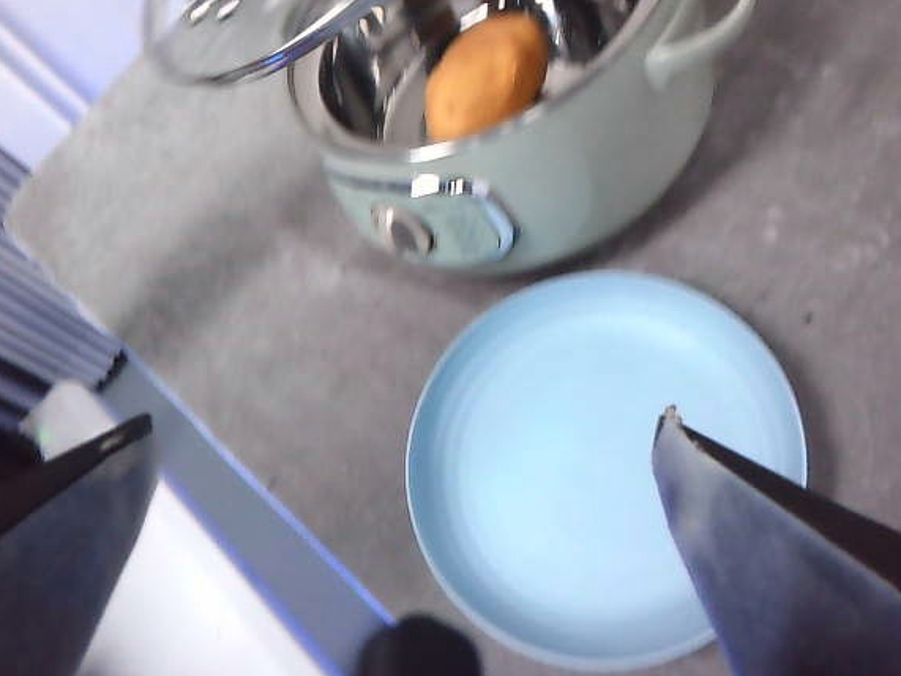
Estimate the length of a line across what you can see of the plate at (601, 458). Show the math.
True span: about 20.3 cm
Edges: (494, 637), (699, 292)
Span in pixels = sqrt((699 - 494)^2 + (637 - 292)^2) = 401 px
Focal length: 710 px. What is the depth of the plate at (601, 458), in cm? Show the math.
Depth = focal length * true span / span in pixels = 710 * 20.3 / 401 = 35.9 cm
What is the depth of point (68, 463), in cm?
10.6
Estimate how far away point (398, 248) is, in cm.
41.6
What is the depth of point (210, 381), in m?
0.534
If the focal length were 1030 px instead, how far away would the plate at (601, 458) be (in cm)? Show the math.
Depth = focal length * true span / span in pixels = 1030 * 20.3 / 401 = 52.1 cm
